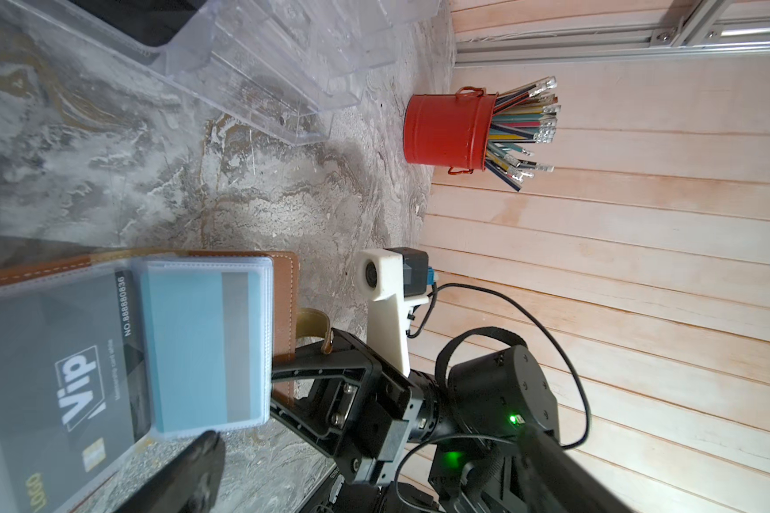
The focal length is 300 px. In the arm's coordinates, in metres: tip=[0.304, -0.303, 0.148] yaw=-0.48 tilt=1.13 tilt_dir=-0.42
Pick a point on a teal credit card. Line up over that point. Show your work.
Teal credit card: at (191, 349)
Spot straight below the gripper: (147, 348)
Error right in the picture ≈ 0.012 m
Error up in the picture ≈ -0.005 m
Picture right, in the arm's axes = (cos(yaw), sin(yaw)) = (cos(-0.48), sin(-0.48)) = (0.887, -0.462)
Picture up, in the arm's axes = (-sin(yaw), cos(yaw)) = (0.462, 0.887)
Move = error right · picture right + error up · picture up = 0.012 · (0.887, -0.462) + (-0.005) · (0.462, 0.887) = (0.008, -0.010) m
New position = tip + move = (0.304, -0.303) + (0.008, -0.010) = (0.312, -0.313) m
Length of the move = √(0.008² + (-0.010)²) = 0.013 m
Lined up to begin with (within 0.02 m)? 0.013 < 0.02, so yes
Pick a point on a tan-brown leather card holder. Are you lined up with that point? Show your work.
Tan-brown leather card holder: at (284, 284)
Spot straight below the gripper: (147, 348)
Error right in the picture ≈ 0.062 m
Error up in the picture ≈ 0.009 m
Picture right, in the arm's axes = (cos(yaw), sin(yaw)) = (cos(-0.48), sin(-0.48)) = (0.887, -0.462)
Picture up, in the arm's axes = (-sin(yaw), cos(yaw)) = (0.462, 0.887)
Move = error right · picture right + error up · picture up = 0.062 · (0.887, -0.462) + 0.009 · (0.462, 0.887) = (0.059, -0.021) m
New position = tip + move = (0.304, -0.303) + (0.059, -0.021) = (0.363, -0.324) m
Length of the move = √(0.059² + (-0.021)²) = 0.063 m
Lined up (within 0.02 m)? 0.063 ≥ 0.02, so no
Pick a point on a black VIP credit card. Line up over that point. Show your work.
Black VIP credit card: at (43, 367)
Spot straight below the gripper: (147, 348)
Error right in the picture ≈ -0.031 m
Error up in the picture ≈ 0.012 m (measured in the arm's xy plane; from this camera angle, the point appears below the landing spot)
Picture right, in the arm's axes = (cos(yaw), sin(yaw)) = (cos(-0.48), sin(-0.48)) = (0.887, -0.462)
Picture up, in the arm's axes = (-sin(yaw), cos(yaw)) = (0.462, 0.887)
Move = error right · picture right + error up · picture up = -0.031 · (0.887, -0.462) + 0.012 · (0.462, 0.887) = (-0.022, 0.025) m
New position = tip + move = (0.304, -0.303) + (-0.022, 0.025) = (0.282, -0.278) m
Length of the move = √((-0.022)² + 0.025²) = 0.033 m
Lined up to begin with (within 0.02 m)? 0.033 ≥ 0.02, so no
